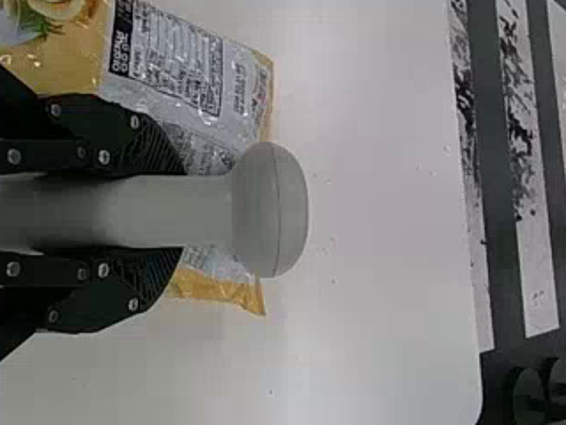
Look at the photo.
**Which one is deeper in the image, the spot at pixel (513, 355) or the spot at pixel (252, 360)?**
spot at pixel (513, 355)

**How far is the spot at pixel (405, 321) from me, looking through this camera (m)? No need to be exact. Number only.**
0.4

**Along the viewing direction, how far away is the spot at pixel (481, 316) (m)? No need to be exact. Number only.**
1.8

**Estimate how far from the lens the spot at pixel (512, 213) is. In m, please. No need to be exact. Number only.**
2.0

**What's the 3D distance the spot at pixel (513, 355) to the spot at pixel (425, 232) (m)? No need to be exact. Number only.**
1.9

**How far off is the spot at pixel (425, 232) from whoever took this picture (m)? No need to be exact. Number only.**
0.4

